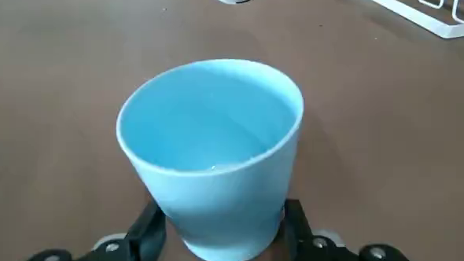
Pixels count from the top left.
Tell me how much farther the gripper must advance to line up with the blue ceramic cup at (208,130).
Approximately 0.021 m.

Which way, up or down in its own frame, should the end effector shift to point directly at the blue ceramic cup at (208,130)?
The gripper should go up.

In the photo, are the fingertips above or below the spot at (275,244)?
The fingertips appear above the spot at (275,244) in the photo.

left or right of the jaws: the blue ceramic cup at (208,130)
Left, judging by the image.

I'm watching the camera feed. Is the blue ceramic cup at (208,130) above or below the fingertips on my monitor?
In the image, the blue ceramic cup at (208,130) is above the fingertips.

